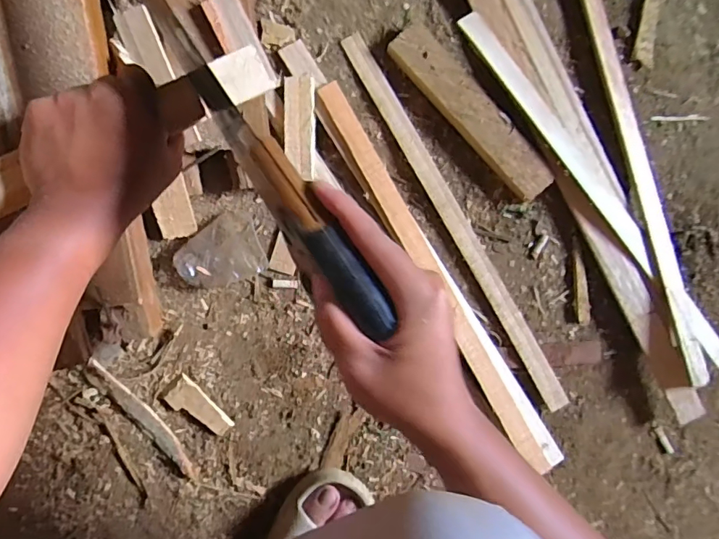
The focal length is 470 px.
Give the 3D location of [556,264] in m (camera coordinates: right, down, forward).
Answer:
(0.247, -0.007, 0.594)

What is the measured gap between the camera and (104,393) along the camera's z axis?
0.529m

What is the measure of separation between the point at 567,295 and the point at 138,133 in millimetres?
509

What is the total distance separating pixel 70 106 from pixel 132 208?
3.13 inches

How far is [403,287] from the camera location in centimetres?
27.2

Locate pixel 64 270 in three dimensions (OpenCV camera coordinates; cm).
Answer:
(-19.2, 0.1, 30.4)

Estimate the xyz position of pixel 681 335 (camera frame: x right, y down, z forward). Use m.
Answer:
(0.384, 0.078, 0.565)

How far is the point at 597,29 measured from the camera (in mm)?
592

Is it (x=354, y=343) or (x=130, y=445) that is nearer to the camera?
(x=354, y=343)

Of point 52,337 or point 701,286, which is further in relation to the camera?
point 701,286

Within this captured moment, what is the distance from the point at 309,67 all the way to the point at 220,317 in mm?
316

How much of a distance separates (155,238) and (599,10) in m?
0.610

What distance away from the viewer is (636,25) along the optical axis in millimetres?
604

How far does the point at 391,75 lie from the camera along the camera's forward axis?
0.578 m

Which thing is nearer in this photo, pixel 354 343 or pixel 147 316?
pixel 354 343

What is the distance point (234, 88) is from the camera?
0.394m

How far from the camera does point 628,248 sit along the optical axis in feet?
1.890

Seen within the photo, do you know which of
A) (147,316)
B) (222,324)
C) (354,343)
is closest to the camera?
(354,343)

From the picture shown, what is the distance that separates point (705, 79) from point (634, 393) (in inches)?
16.17

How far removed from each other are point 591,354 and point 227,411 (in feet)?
1.492

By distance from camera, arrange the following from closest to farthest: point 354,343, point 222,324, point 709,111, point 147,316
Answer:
point 354,343
point 147,316
point 222,324
point 709,111

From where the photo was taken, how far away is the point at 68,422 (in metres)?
0.530

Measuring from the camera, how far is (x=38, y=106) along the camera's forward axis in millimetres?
323
